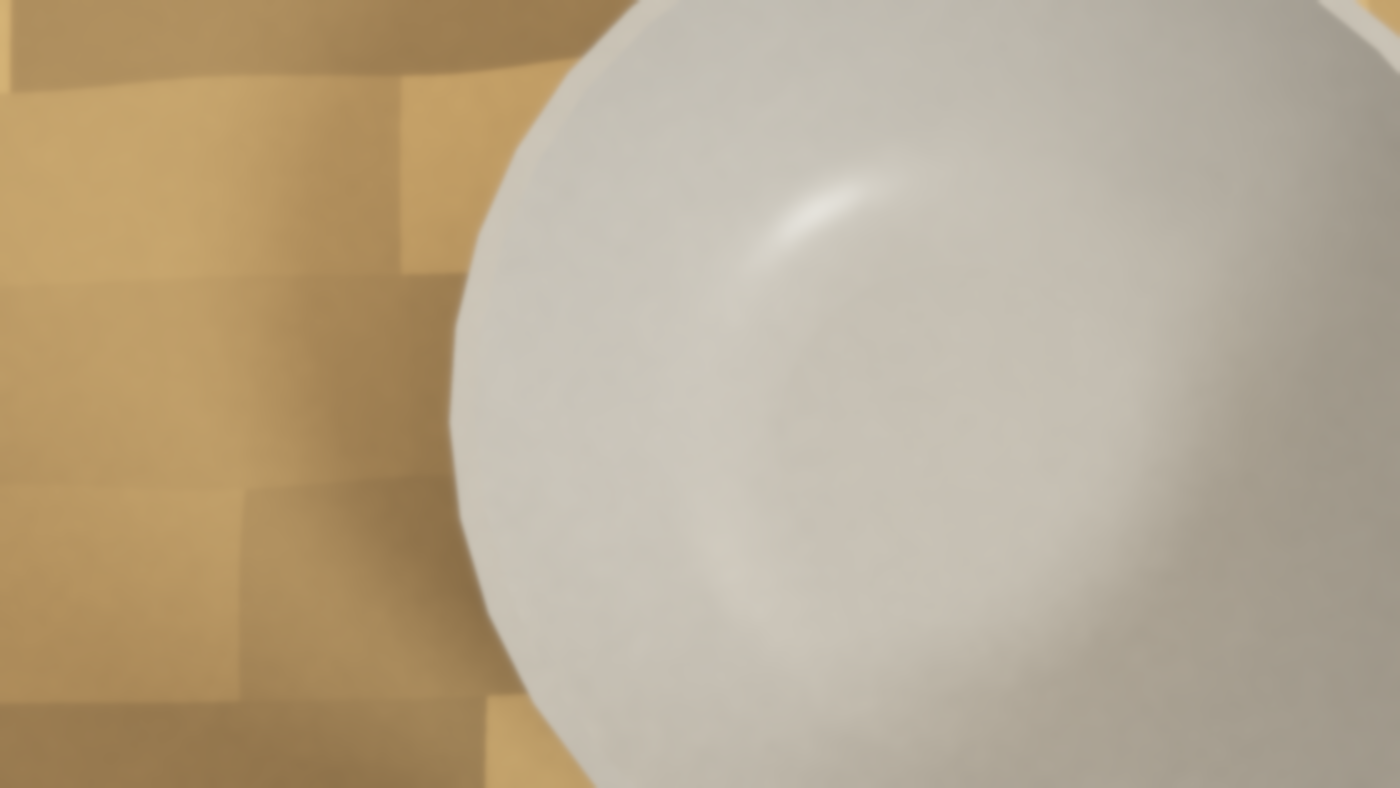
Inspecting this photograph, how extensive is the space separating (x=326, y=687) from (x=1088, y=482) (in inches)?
4.29

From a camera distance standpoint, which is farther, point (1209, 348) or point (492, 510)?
point (1209, 348)

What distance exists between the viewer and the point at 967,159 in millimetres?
240

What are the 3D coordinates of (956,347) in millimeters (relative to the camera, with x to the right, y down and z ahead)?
(36, -7, 240)

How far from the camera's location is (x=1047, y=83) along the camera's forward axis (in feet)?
0.765

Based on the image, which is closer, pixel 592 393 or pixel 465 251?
pixel 592 393

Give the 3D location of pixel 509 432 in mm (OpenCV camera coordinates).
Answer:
(-23, 5, 209)

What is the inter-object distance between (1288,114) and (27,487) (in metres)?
0.179

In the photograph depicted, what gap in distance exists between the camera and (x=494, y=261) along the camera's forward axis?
202 mm

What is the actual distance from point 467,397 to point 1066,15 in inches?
3.72

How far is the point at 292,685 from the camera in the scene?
237mm

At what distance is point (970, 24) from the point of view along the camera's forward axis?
228 mm

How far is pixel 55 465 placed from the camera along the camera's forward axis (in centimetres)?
24.2

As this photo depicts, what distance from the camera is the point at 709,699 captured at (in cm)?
21.9

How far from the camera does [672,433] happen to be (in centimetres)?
23.4

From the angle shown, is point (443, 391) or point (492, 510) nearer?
point (492, 510)

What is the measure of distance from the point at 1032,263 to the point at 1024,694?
6.0 cm
